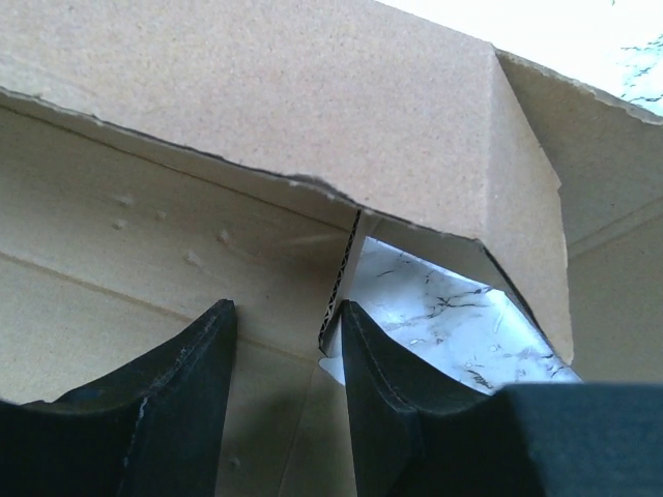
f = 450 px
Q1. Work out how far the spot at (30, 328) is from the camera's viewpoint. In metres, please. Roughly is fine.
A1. 0.13 m.

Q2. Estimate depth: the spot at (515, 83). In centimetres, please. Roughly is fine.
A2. 8 cm.

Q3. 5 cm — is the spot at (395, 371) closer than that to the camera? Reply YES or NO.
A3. NO.

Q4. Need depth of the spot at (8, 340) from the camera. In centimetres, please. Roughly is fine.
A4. 13 cm.

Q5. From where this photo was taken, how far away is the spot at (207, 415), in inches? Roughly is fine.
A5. 4 in.

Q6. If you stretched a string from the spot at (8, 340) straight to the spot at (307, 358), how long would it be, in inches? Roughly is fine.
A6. 4 in.

